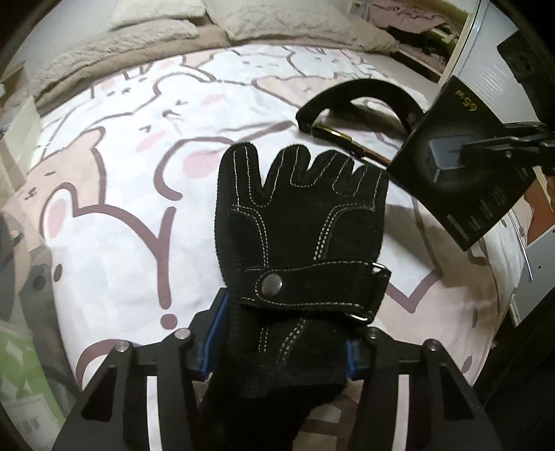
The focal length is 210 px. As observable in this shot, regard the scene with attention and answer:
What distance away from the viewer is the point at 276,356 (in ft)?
0.290

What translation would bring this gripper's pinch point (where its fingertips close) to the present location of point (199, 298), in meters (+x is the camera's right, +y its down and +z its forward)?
(-0.058, 0.011, 0.021)

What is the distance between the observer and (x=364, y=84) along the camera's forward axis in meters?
0.222

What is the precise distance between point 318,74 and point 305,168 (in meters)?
0.455

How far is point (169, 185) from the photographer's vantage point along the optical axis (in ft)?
0.655

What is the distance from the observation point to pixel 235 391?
3.20 inches

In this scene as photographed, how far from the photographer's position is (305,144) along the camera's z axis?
25.0 centimetres

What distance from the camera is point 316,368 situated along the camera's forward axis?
8.0 cm

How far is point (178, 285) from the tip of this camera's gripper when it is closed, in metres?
0.079

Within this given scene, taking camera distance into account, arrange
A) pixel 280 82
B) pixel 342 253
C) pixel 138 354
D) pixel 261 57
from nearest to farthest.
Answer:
pixel 138 354 < pixel 342 253 < pixel 280 82 < pixel 261 57

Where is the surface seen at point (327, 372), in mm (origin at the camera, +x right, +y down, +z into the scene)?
(23, 59, 79)

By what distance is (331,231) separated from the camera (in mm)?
114

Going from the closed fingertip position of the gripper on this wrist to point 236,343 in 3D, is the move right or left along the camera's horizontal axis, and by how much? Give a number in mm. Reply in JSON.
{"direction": "left", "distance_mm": 19}

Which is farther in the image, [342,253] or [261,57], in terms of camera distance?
[261,57]

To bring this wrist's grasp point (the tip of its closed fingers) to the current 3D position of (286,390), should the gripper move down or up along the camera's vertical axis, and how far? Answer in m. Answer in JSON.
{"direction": "down", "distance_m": 0.031}

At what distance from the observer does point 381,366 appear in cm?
5.8

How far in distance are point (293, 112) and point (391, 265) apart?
26.2 cm

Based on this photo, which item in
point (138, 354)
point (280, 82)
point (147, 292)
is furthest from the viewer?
point (280, 82)

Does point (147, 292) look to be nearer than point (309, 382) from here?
No

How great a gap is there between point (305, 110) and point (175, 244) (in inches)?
8.49

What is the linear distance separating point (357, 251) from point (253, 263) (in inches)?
2.35

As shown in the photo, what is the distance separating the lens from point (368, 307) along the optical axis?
0.086 m

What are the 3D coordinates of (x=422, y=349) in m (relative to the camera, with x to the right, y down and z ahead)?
(0.061, 0.047, 0.064)

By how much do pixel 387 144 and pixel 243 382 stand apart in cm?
35.2

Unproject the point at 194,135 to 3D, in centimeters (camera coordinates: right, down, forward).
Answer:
(-10.5, -13.3, 24.1)

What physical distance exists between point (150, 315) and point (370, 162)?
300 mm

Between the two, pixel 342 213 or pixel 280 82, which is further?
pixel 280 82
